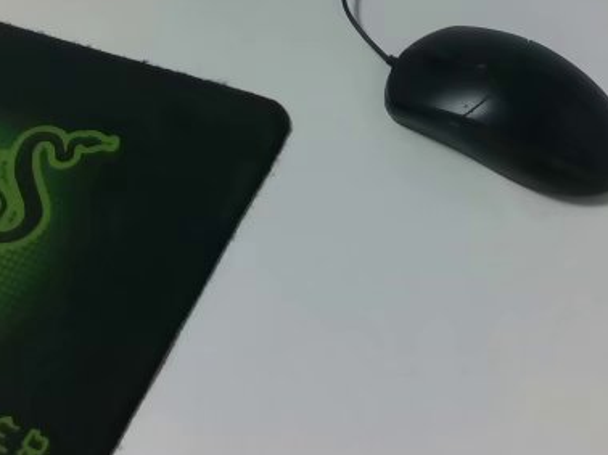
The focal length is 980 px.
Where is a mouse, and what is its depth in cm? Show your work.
Pixel: (507, 110)
Opposite edges: (487, 166), (546, 48)
Size in pixels = √((546 − 487)² + (166 − 48)²) = 132 px
Actual size ≈ 5.8 cm
Distance = focal length × actual size / size in pixels = 980 × 5.8 / 132 = 43.1 cm
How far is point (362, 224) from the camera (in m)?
0.423
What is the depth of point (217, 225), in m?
0.429
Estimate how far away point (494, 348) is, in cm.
38.3
